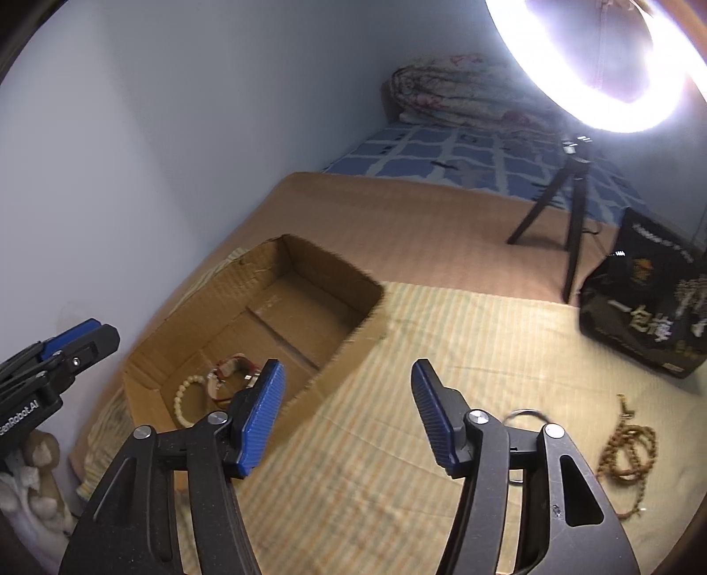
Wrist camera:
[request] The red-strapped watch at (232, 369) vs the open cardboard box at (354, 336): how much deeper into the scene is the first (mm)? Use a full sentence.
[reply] The depth offset of the red-strapped watch at (232, 369) relative to the open cardboard box at (354, 336) is 55 millimeters.
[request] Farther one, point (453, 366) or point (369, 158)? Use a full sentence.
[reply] Checking point (453, 366) against point (369, 158), the farther from the camera turns out to be point (369, 158).
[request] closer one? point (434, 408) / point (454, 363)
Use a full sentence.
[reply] Of point (434, 408) and point (454, 363), the shallower in depth is point (434, 408).
